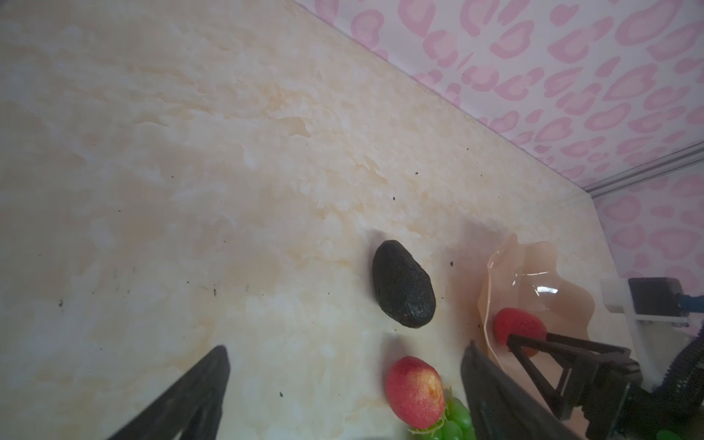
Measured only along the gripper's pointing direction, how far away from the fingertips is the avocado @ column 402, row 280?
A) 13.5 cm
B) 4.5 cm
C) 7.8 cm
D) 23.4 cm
A) 13.5 cm
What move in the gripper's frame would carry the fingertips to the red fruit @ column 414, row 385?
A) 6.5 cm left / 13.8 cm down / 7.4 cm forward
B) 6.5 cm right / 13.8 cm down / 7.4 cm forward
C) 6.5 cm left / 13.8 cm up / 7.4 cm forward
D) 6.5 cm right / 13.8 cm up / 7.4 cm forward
B) 6.5 cm right / 13.8 cm down / 7.4 cm forward
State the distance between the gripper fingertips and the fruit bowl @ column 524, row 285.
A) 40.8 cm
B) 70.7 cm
A) 40.8 cm
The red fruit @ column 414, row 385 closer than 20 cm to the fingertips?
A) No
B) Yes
B) Yes
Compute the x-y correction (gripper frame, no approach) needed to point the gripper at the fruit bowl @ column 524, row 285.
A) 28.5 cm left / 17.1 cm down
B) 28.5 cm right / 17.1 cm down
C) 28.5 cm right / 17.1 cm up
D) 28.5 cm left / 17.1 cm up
B) 28.5 cm right / 17.1 cm down
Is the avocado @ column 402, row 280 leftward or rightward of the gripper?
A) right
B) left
A) right
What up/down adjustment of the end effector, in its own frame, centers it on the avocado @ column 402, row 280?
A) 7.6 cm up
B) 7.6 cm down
B) 7.6 cm down
